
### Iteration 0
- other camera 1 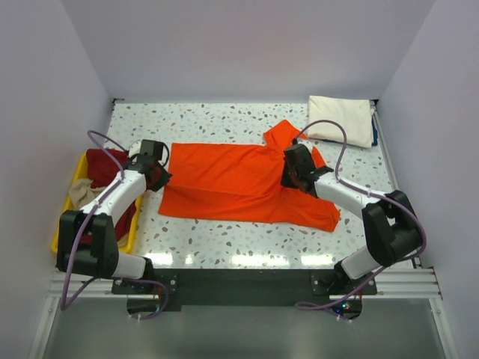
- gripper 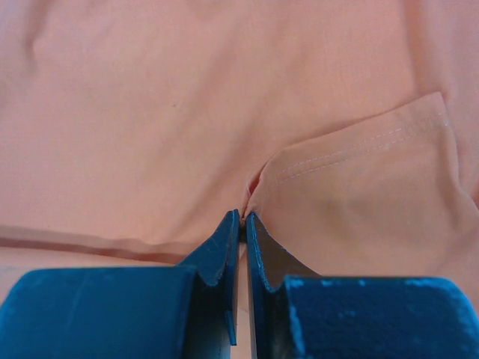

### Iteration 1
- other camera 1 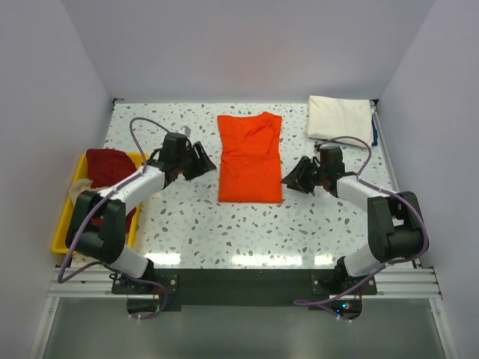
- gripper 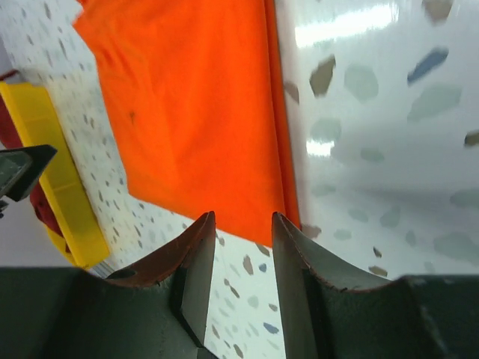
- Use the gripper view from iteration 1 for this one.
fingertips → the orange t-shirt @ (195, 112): 8.6 centimeters.
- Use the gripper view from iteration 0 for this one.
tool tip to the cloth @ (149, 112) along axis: 8.2 centimeters.
